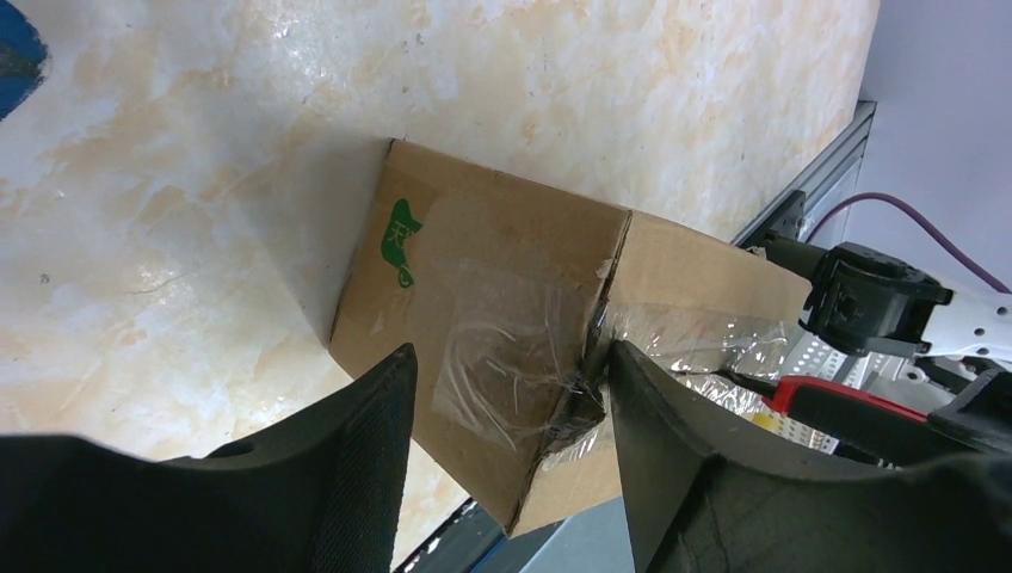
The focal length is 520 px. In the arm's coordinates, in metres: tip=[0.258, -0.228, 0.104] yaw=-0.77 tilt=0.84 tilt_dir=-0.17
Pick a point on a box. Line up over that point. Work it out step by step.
Box: at (511, 271)
Going straight down, the gripper lands at: (514, 353)
Gap right in the image ≈ 0.007 m
Gap up in the image ≈ 0.022 m
Image right, in the arm's axes = (cos(yaw), sin(yaw)) = (cos(-0.77), sin(-0.77)) = (0.718, -0.696)
Image up, in the arm's axes = (-sin(yaw), cos(yaw)) = (0.696, 0.718)
Move = gap right × image right + gap up × image up = 0.007 × (0.718, -0.696) + 0.022 × (0.696, 0.718) = (0.020, 0.011) m
Goal = tip + move = (0.258, -0.228) + (0.020, 0.011) = (0.278, -0.217) m
Distance to move = √(0.020² + 0.011²) = 0.023 m
Already lined up (within 0.02 m)? 0.023 ≥ 0.02, so no
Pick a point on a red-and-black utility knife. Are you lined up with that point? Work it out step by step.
Red-and-black utility knife: at (865, 420)
Going straight down, the gripper lands at: (514, 353)
Gap right in the image ≈ 0.095 m
Gap up in the image ≈ -0.033 m
Image right, in the arm's axes = (cos(yaw), sin(yaw)) = (cos(-0.77), sin(-0.77)) = (0.718, -0.696)
Image up, in the arm's axes = (-sin(yaw), cos(yaw)) = (0.696, 0.718)
Move = gap right × image right + gap up × image up = 0.095 × (0.718, -0.696) + (-0.033) × (0.696, 0.718) = (0.045, -0.090) m
Goal = tip + move = (0.258, -0.228) + (0.045, -0.090) = (0.303, -0.318) m
Distance to move = √(0.045² + (-0.090)²) = 0.101 m
Lined up (within 0.02 m)? 0.101 ≥ 0.02, so no
